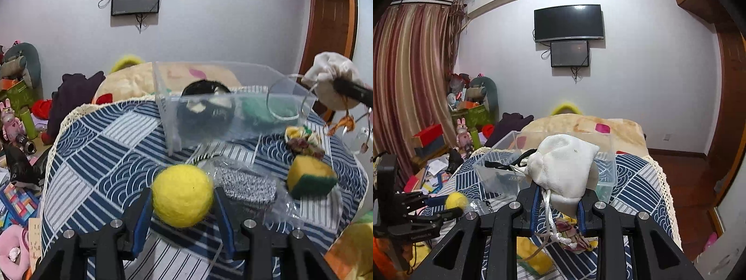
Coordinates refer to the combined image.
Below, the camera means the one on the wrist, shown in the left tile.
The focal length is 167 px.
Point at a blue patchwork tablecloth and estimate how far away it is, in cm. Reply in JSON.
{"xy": [98, 170], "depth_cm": 18.5}
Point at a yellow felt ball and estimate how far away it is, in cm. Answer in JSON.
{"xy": [183, 196], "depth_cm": 9.7}
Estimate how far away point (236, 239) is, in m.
0.068
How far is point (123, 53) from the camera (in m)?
1.216
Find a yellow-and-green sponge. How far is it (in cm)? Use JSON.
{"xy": [310, 181], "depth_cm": 13.5}
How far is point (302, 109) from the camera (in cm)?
21.1
